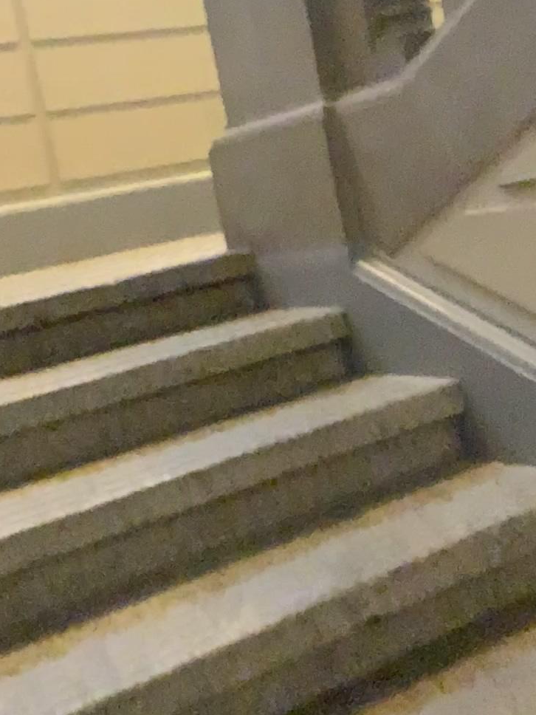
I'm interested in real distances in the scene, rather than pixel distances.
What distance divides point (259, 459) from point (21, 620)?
1.58ft

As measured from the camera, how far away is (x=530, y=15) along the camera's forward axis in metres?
1.99

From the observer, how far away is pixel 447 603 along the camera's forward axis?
73.6 inches

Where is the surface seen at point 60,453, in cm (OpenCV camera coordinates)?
(-38, 18, 220)

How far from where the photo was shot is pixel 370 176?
245 cm

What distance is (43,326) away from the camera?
2.58 metres

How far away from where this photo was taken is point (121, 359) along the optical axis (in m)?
2.39

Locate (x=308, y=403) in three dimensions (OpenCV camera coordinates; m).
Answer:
(0.08, 0.09, 2.30)

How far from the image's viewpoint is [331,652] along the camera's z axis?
1.75 m

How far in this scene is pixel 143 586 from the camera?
1.93 m

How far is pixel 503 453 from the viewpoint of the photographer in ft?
7.33

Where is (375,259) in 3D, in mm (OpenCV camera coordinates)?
(225, -205, 2478)

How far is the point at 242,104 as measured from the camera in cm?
274
